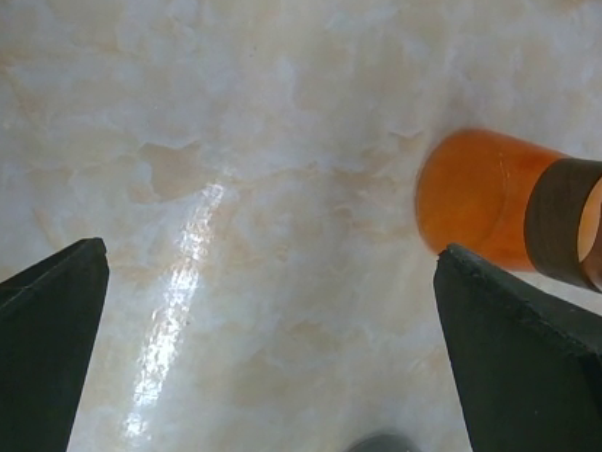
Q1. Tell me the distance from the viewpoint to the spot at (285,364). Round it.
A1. About 13 inches from the camera.

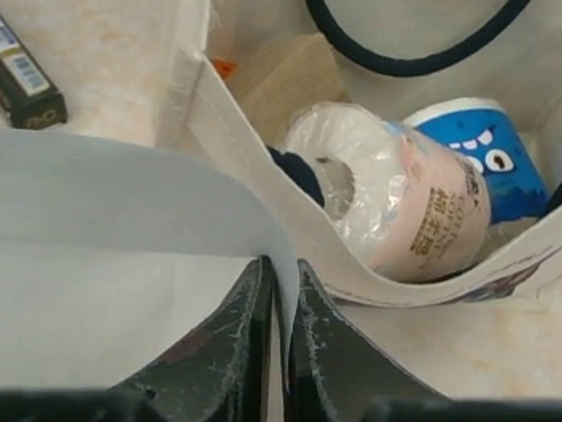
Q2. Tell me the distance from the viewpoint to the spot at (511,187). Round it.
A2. About 17 inches from the camera.

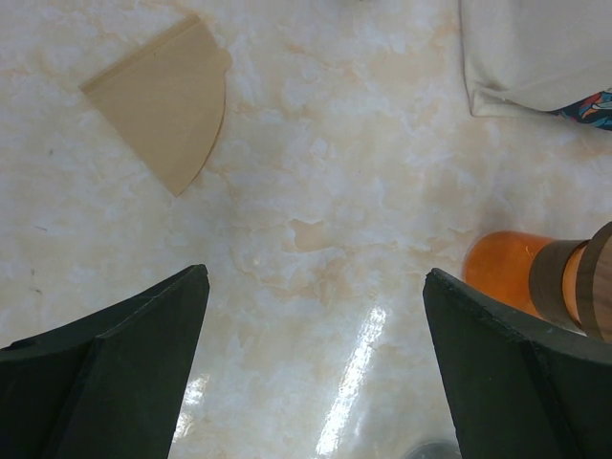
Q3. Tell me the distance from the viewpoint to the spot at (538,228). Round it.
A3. About 15 inches from the camera.

